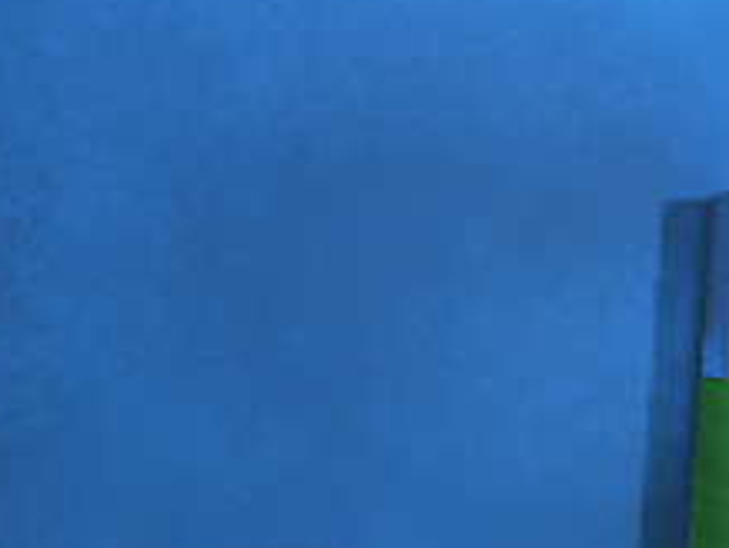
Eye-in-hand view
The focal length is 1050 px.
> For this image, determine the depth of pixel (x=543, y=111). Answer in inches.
about 5.9 inches
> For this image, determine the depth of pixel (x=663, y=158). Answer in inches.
about 5.9 inches
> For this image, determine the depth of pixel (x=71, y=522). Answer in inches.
about 5.7 inches
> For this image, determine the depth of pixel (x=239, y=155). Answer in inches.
about 5.8 inches
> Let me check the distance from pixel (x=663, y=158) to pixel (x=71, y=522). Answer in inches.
about 3.8 inches
